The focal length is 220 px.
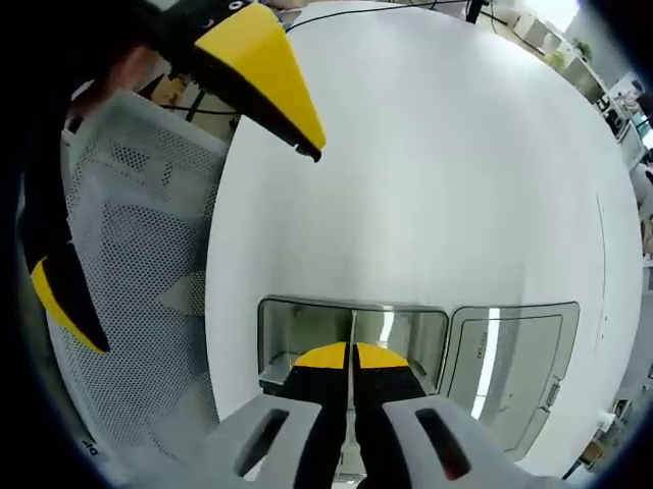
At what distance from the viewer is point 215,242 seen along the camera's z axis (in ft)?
0.571

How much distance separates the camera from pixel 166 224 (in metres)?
0.152

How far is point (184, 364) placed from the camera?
0.161 metres

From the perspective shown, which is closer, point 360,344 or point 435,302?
point 360,344

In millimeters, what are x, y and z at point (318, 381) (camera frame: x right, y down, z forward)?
(-9, 50, 69)

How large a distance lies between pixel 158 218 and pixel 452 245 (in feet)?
0.867

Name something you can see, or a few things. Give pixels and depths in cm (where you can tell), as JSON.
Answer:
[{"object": "dual guide fixture", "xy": [408, 331], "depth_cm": 15.7}, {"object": "grey mesh chair", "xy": [133, 256]}, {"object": "white round table", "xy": [429, 173], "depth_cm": 17.5}, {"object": "thin clear divider", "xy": [353, 325]}]

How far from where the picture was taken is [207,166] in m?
0.176

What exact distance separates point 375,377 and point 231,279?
150mm

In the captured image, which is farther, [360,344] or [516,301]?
[516,301]

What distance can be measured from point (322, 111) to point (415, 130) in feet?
0.312

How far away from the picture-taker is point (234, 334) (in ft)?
0.537

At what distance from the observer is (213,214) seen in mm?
178

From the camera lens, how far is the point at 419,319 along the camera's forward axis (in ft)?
0.511

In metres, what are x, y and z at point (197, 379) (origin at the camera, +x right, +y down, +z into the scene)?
(-0.166, 0.152, 0.168)

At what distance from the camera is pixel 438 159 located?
17.6 cm

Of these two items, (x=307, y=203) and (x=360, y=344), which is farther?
(x=307, y=203)

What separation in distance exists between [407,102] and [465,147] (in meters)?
0.078
